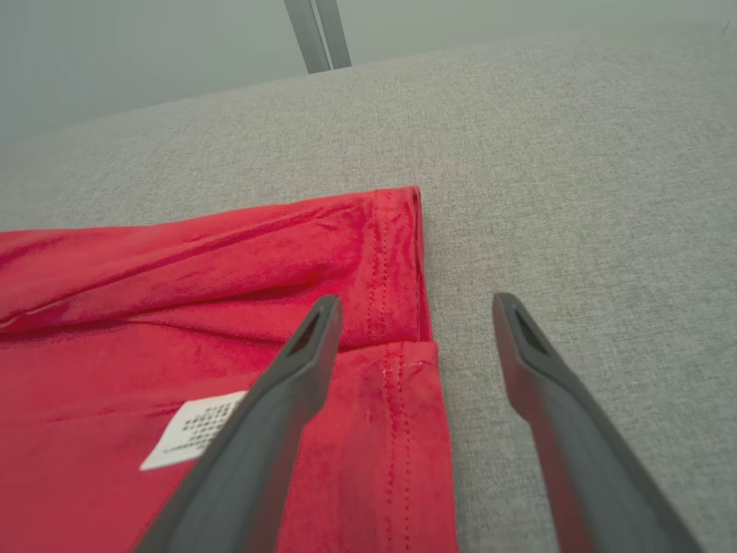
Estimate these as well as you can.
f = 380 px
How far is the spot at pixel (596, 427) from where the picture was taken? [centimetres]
6.3 cm

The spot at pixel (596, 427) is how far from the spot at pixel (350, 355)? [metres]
0.084 m

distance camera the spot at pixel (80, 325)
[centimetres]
18.2 cm

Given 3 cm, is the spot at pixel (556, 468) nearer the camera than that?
no

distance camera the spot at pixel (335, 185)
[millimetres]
216 mm

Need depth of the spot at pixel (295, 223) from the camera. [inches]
6.4 in

